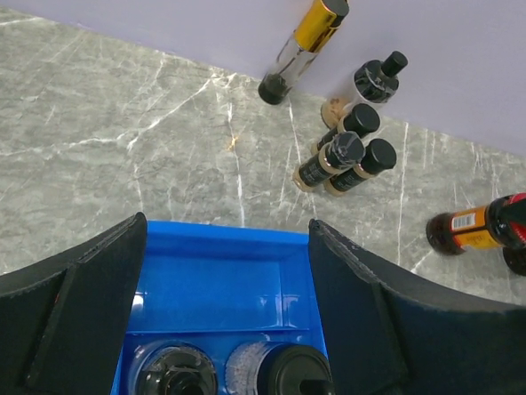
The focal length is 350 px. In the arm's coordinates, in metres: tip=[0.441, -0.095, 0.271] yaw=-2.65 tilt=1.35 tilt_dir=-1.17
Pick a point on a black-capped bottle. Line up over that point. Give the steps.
Black-capped bottle: pixel (380, 158)
Spot straight below the gripper: (147, 298)
Error right in the picture ≈ 0.238 m
Error up in the picture ≈ 0.160 m
Picture right, in the arm's axes = (cos(yaw), sin(yaw)) = (cos(-2.65), sin(-2.65)) = (-0.882, -0.472)
Picture up, in the arm's axes = (-sin(yaw), cos(yaw)) = (0.472, -0.882)
Move = error right * picture right + error up * picture up = 0.238 * (-0.882, -0.472) + 0.160 * (0.472, -0.882) = (-0.134, -0.253) m
Target = tip + move = (0.441, -0.095) + (-0.134, -0.253) = (0.307, -0.348) m
Distance to move = sqrt((-0.134)^2 + (-0.253)^2) = 0.286 m
Lined up already (within 0.02 m)? 0.286 >= 0.02, so no
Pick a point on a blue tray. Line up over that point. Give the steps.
Blue tray: pixel (219, 287)
Spot straight below the gripper: (147, 298)
Error right in the picture ≈ 0.077 m
Error up in the picture ≈ 0.017 m
Picture right, in the arm's axes = (cos(yaw), sin(yaw)) = (cos(-2.65), sin(-2.65)) = (-0.882, -0.472)
Picture up, in the arm's axes = (-sin(yaw), cos(yaw)) = (0.472, -0.882)
Move = error right * picture right + error up * picture up = 0.077 * (-0.882, -0.472) + 0.017 * (0.472, -0.882) = (-0.060, -0.051) m
Target = tip + move = (0.441, -0.095) + (-0.060, -0.051) = (0.381, -0.146) m
Distance to move = sqrt((-0.060)^2 + (-0.051)^2) = 0.079 m
Lined up already (within 0.02 m)? 0.079 >= 0.02, so no
